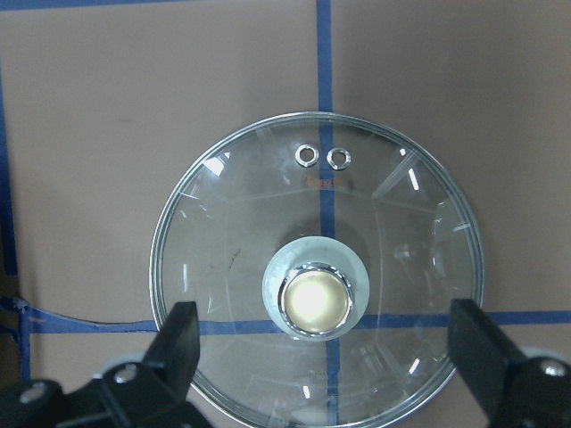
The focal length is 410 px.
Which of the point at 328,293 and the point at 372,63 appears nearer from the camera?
the point at 328,293

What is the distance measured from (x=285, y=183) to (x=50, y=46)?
7.66 inches

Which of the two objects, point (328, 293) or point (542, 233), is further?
point (542, 233)

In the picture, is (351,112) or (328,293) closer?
(328,293)

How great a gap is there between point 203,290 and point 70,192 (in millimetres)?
120

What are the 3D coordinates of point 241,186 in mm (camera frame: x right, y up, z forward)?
(-33, 20, 293)

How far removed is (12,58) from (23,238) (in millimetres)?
130

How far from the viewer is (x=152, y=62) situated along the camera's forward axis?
0.966 feet

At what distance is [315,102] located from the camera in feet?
0.956

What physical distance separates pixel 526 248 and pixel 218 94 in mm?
244

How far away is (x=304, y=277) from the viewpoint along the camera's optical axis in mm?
221

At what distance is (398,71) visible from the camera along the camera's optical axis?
0.951 feet

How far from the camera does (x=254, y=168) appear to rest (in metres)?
0.292

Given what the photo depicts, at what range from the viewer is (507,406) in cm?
9.2

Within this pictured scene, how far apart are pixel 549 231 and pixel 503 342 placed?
0.218 m

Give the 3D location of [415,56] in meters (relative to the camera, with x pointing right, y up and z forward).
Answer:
(0.089, 0.111, 0.289)

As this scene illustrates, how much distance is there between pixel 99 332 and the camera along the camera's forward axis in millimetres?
301

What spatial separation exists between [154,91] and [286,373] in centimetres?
22.3

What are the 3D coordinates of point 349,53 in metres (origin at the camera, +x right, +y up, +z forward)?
(0.043, 0.114, 0.290)

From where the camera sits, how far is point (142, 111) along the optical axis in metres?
0.297

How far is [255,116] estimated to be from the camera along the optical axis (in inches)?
11.58
